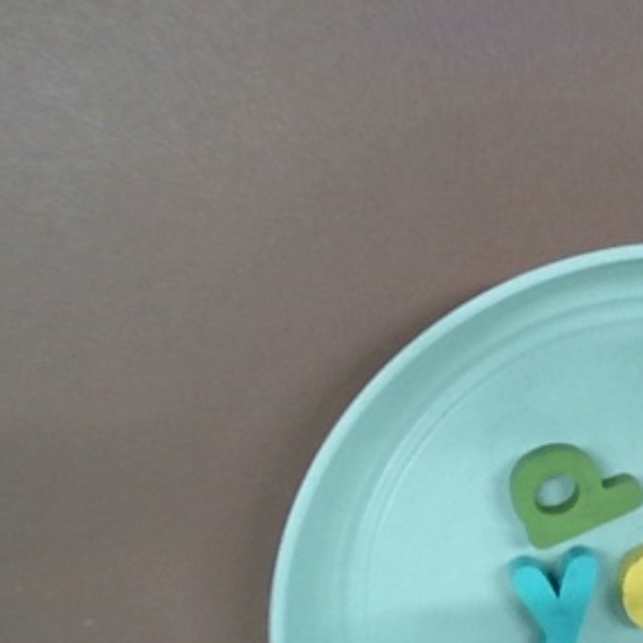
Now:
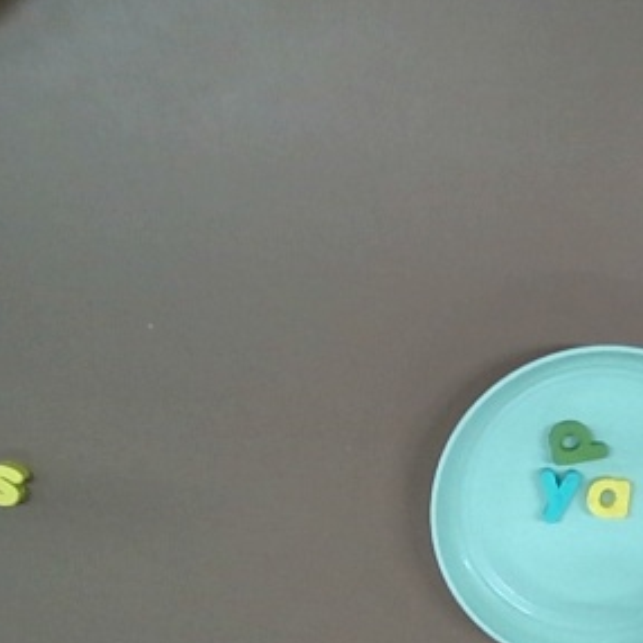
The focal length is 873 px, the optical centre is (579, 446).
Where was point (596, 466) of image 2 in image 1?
[627, 528]
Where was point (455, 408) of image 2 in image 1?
[293, 479]
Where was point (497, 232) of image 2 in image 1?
[273, 61]
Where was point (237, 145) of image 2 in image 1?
out of view
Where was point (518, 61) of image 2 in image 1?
out of view
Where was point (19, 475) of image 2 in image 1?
out of view
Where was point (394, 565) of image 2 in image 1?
out of view
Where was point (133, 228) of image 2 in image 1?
out of view
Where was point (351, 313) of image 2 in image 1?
out of view
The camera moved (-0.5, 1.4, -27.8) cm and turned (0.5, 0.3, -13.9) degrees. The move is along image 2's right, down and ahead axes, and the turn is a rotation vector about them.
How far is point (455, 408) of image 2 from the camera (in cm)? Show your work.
Match in image 1: (293, 479)
Lens distortion: small
Without the rotation = (293, 479) rotated by (-0.5, -0.3, 13.9) degrees = (287, 416)
Parallax in x = 287 - 455 = -168 px
Pixels from centre = 287 - 579 = -292 px
Depth = (focal length * move right - pixels from centre * move ahead) / parallax = (873 * (-0.5) - (-292) * (-27.8)) / (-168) = (-436.5 - 8117.6) / (-168) = -8554.1 / (-168) = 50.9 cm
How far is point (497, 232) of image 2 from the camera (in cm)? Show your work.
Match in image 1: (273, 61)
Lens distortion: small
Without the rotation = (273, 61) rotated by (-0.5, -0.3, 13.9) degrees = (370, 7)
Parallax in y = 7 - 232 = -225 px
Pixels from centre = 7 - 446 = -439 px
Depth = (focal length * move down - pixels from centre * move ahead) / parallax = (873 * 1.4 - (-439) * (-27.8)) / (-225) = (1222.2 - 12204.2) / (-225) = -10982 / (-225) = 48.8 cm
